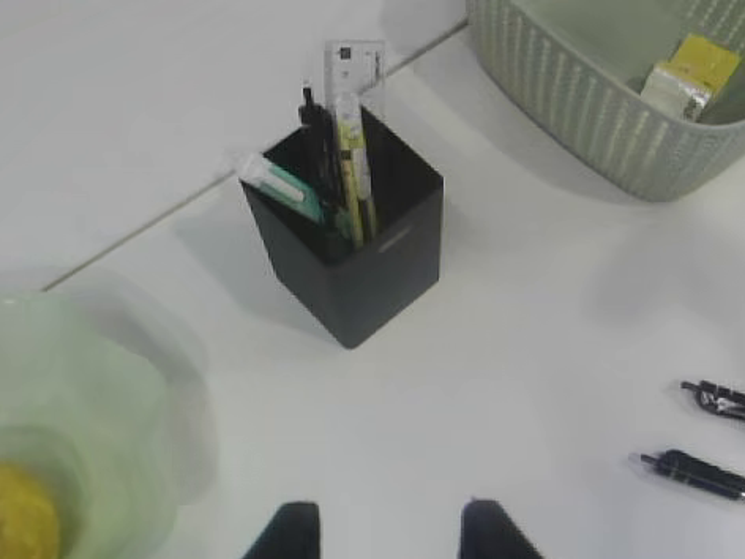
Query: If this photo were flipped top-to-bottom, on which side of centre would the black pen @ (676, 465) be: right or left?
Result: Right.
Query: Panning which way, right or left, would be a mistake if you want the basket @ (573, 62) centred in the shot?
Result: Left.
